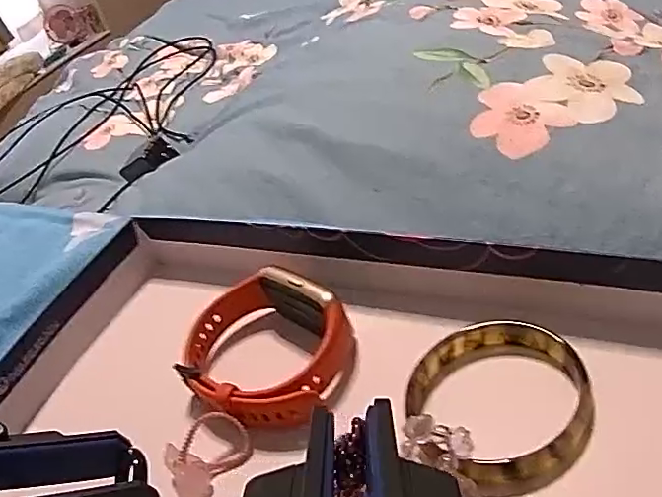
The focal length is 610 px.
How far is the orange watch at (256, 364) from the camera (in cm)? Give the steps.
Actual size ≈ 5.8 cm
Opposite edges: (223, 410), (316, 284)
Apparent size = √((316 - 223)² + (410 - 284)²) = 157 px
Depth = focal length · actual size / apparent size = 610 · 5.8 / 157 = 22.5 cm
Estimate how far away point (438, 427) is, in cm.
17.8
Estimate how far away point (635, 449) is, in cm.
16.7
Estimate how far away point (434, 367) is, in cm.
21.0
